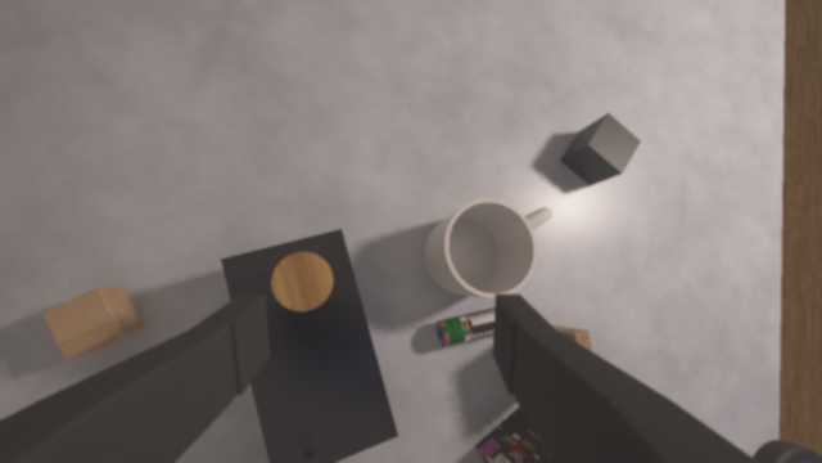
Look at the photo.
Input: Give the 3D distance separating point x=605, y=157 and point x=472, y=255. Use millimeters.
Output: 143
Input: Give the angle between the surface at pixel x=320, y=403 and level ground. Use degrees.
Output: 0
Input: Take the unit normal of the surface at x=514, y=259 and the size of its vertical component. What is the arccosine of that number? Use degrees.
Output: 89
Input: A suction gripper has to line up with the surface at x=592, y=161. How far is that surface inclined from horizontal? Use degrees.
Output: 90
